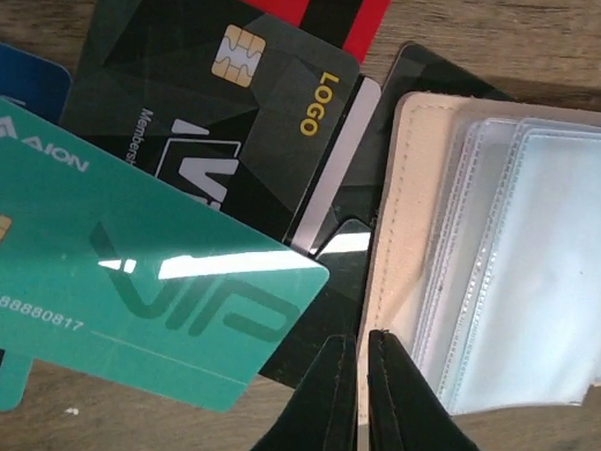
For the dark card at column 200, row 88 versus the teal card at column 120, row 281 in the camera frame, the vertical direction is up.
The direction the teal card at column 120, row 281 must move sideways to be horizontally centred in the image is right.
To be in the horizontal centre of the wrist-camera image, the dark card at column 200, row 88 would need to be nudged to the right.
